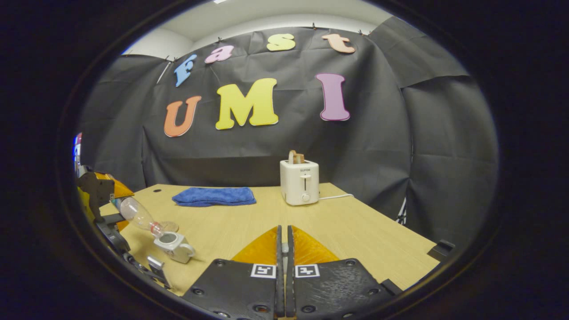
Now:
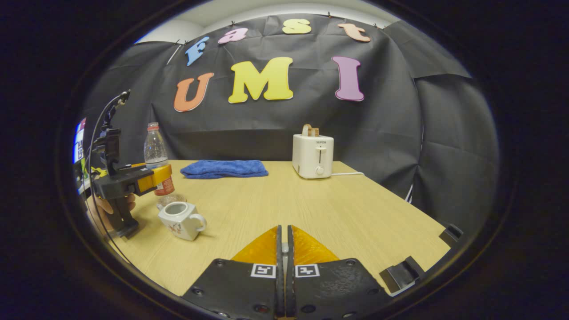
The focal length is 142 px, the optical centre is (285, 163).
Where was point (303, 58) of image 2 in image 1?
[288, 78]
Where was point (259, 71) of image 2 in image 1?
[244, 95]
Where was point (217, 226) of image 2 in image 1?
[206, 252]
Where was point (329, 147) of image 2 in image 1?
[314, 174]
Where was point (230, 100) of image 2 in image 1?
[217, 126]
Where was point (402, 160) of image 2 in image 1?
[392, 176]
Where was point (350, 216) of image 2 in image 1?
[333, 244]
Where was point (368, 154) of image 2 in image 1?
[357, 174]
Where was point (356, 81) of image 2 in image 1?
[341, 99]
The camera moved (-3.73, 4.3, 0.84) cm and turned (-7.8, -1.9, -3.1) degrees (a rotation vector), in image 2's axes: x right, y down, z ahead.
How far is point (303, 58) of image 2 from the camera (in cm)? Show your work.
Same point in image 1: (288, 78)
Lens distortion: too large to triangulate
Estimated depth ≈ 57.4 cm
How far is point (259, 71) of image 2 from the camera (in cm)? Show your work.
Same point in image 1: (244, 95)
Lens distortion: too large to triangulate
Estimated depth ≈ 62.8 cm
